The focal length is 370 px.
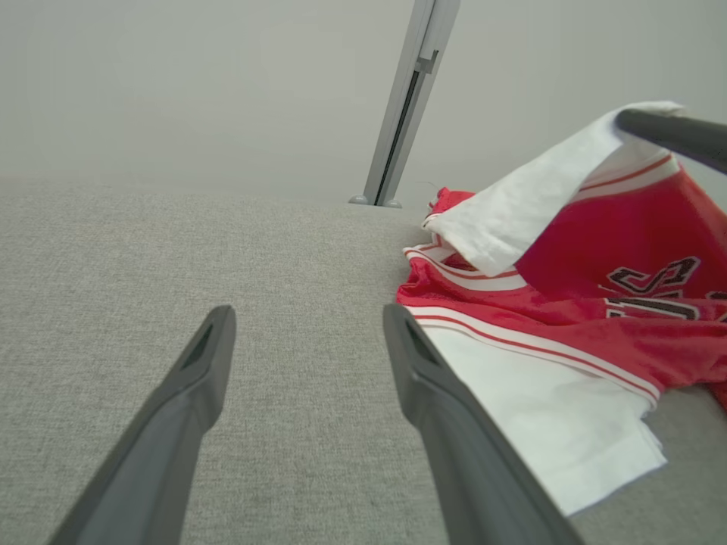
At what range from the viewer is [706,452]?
0.220 m

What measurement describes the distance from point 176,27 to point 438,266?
0.543 meters

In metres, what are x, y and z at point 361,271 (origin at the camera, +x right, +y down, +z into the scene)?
(-0.002, -0.001, 0.280)

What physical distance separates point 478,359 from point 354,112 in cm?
54.6

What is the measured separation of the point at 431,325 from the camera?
22.9 cm

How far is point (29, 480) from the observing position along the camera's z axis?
11.8 cm

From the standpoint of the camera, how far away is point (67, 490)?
119mm

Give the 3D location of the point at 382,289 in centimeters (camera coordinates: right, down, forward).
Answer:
(1.3, 1.2, 26.7)

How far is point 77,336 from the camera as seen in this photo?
17.3 cm

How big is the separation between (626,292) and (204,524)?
0.973 feet

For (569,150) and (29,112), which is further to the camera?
(29,112)

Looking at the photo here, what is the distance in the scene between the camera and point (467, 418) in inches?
2.78

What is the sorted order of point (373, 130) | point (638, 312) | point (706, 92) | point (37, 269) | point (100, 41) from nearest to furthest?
point (37, 269) < point (638, 312) < point (100, 41) < point (373, 130) < point (706, 92)

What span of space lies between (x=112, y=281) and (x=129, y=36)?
493 mm

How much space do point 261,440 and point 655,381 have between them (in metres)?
0.233

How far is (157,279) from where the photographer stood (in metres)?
0.220

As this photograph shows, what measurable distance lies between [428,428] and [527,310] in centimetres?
20.5

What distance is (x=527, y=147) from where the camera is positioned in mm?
766

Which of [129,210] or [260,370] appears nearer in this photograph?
[260,370]

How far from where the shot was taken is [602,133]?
8.66 inches

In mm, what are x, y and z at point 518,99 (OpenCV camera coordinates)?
(276, -310, 709)

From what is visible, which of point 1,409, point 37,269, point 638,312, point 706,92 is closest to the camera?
point 1,409

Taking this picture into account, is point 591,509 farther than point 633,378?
No
